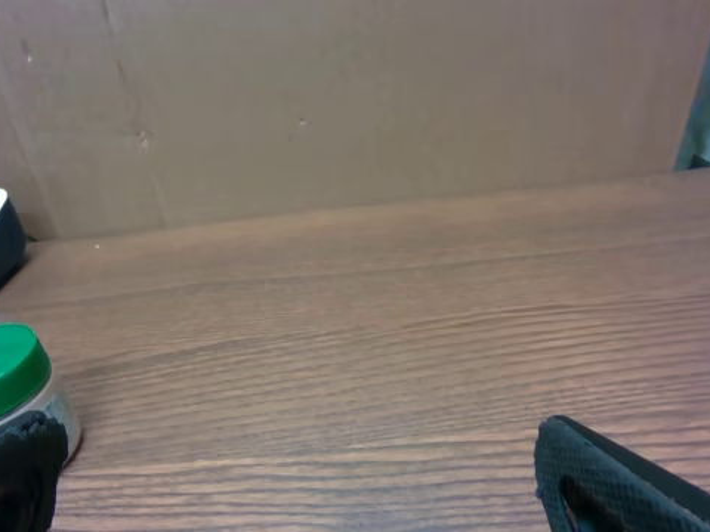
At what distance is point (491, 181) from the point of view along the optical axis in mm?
637

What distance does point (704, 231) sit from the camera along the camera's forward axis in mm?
514

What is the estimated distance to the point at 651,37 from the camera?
57.8 centimetres

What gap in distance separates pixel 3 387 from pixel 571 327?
0.388m

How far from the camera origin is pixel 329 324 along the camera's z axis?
40.8 cm

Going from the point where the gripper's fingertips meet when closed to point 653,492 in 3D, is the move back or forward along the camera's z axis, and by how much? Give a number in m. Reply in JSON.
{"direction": "back", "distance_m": 0.025}

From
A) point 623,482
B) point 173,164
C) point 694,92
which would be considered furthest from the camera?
point 694,92

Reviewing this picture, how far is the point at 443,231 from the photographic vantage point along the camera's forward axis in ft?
1.805

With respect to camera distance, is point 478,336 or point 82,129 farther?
point 82,129

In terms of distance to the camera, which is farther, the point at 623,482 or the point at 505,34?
the point at 505,34

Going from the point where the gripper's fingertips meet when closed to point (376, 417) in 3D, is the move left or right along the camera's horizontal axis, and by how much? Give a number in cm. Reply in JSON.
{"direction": "right", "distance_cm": 2.3}

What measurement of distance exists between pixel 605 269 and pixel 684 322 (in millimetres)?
85

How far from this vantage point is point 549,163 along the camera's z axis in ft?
2.083

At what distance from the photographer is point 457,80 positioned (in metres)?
0.570

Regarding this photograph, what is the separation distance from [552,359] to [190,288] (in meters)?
0.330

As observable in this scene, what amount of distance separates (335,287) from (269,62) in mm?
272

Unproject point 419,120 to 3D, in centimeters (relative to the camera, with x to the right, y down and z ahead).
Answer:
(7.6, -17.6, 58.7)

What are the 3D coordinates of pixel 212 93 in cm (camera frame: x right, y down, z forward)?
(-16.5, -20.0, 54.0)

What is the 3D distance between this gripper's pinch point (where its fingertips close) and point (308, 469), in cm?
21.0

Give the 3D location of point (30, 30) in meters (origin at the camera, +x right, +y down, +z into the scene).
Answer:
(-0.351, -0.256, 0.482)

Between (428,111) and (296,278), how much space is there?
0.267 m

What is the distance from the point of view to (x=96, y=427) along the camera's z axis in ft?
1.038

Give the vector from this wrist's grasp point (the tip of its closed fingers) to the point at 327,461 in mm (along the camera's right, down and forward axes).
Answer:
(-7, 84, 195)

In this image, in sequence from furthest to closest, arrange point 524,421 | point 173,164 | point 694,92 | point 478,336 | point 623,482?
1. point 694,92
2. point 173,164
3. point 478,336
4. point 524,421
5. point 623,482

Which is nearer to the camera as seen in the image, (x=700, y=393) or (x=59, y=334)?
(x=700, y=393)

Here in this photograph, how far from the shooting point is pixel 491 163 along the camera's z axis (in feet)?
2.053

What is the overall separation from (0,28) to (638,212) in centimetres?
72.6
